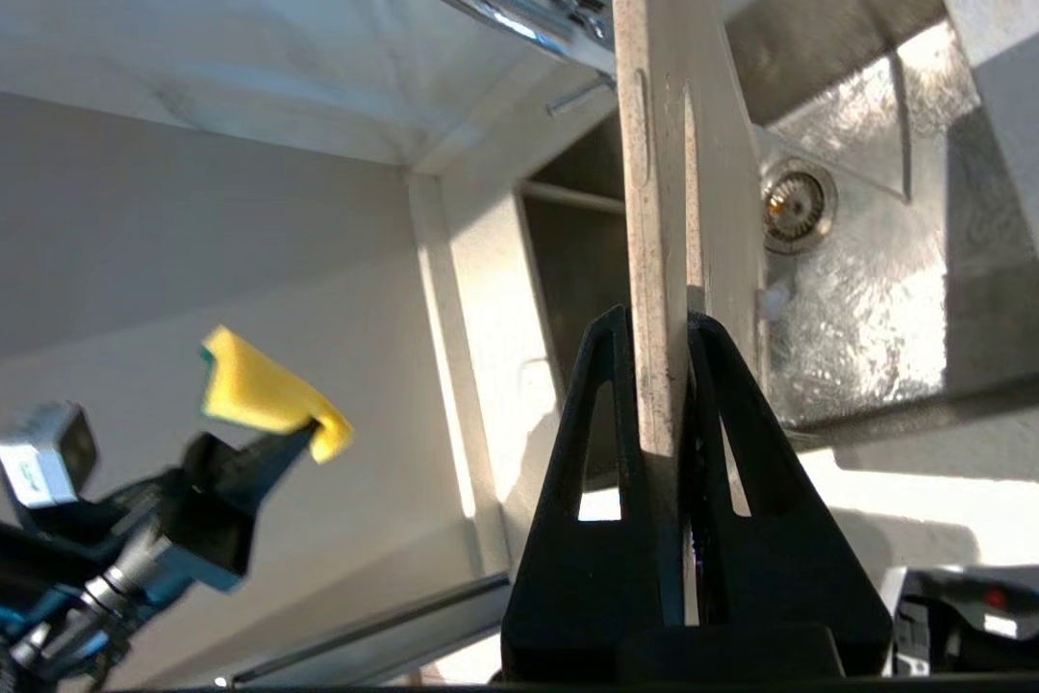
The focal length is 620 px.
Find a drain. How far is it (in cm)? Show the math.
Pixel: (800, 193)
Edge pixels: (797, 159), (802, 250)
Size in pixels = √((802 − 797)² + (250 − 159)²) = 91 px
True size ≈ 11.0 cm
Distance = focal length × true size ÷ size in pixels = 620 × 11.0 ÷ 91 = 74.9 cm
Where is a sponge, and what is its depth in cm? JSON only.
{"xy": [258, 396], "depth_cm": 36.9}
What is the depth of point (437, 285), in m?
0.871
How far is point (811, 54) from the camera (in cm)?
62.6
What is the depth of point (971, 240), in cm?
59.7
